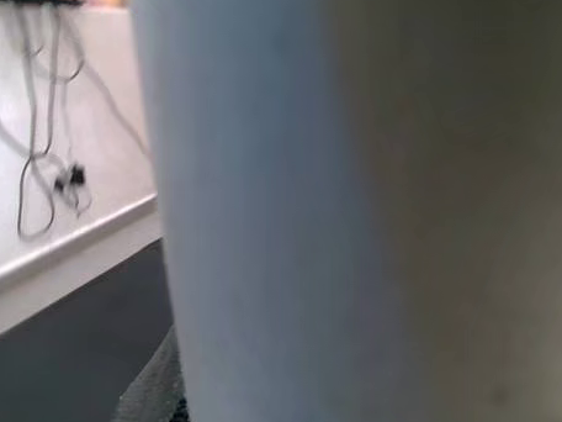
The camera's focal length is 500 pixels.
(1) What distance is the surface at (x=445, y=183) from the camera at?
Solution: Depth: 4.8 cm.
(2) Camera distance of the surface at (x=328, y=343)?
Solution: 5.5 cm or so.
(3) Judging from the image, how far is the surface at (x=376, y=46) from the surface at (x=234, y=363)?
Solution: Straight line: 3.9 cm.
(4) depth of the surface at (x=376, y=46)
Solution: 4.5 cm or so.
(5) how far is the surface at (x=328, y=343) from the surface at (x=445, y=183) in real life
Solution: About 2.2 cm.
(6) Tell me how far into the scene the surface at (x=386, y=177) sits, measured from the camera.
Solution: Depth: 4.8 cm.
(7) Give me the depth of the surface at (x=300, y=127).
Solution: Its depth is about 4.9 cm.
